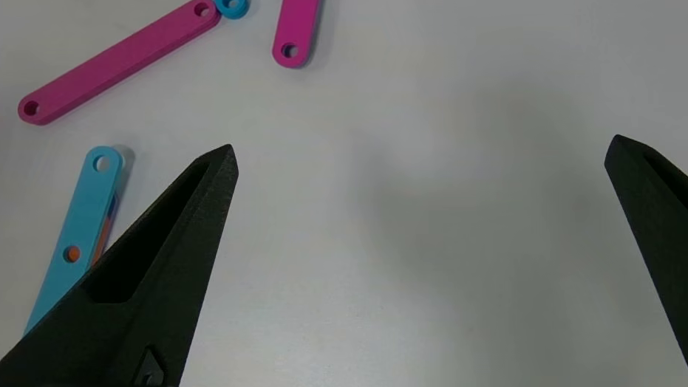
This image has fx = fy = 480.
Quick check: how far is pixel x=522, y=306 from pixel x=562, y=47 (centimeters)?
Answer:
14.6 centimeters.
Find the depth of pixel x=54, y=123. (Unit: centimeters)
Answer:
29.3 centimeters.
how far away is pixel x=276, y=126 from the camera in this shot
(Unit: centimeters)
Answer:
27.5 centimeters.
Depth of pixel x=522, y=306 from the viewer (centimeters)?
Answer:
24.2 centimeters.
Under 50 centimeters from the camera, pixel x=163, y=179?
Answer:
Yep.
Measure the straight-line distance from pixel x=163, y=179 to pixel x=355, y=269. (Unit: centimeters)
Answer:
11.9 centimeters.
